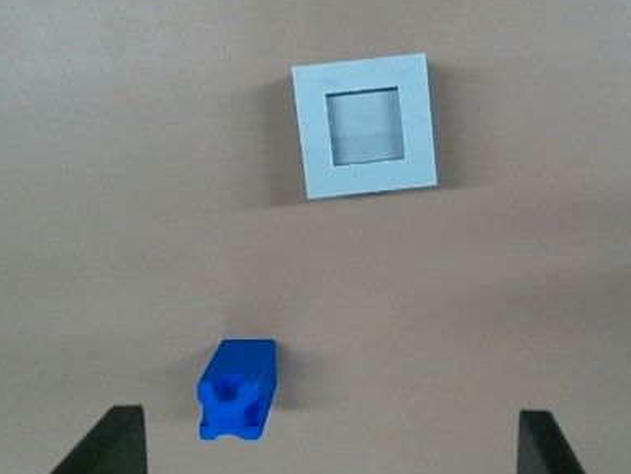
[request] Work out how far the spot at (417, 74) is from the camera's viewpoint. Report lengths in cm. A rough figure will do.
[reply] It's 41 centimeters away.
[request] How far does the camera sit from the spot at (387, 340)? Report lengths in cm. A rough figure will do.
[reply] Roughly 54 centimeters.
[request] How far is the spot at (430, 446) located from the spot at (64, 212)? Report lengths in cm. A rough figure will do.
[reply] 37 centimeters or so.
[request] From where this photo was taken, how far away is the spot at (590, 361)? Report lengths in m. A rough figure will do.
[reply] Close to 0.53 meters.
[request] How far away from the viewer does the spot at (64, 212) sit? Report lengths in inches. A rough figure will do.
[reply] About 21 inches from the camera.
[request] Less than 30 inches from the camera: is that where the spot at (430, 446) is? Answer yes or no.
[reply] yes
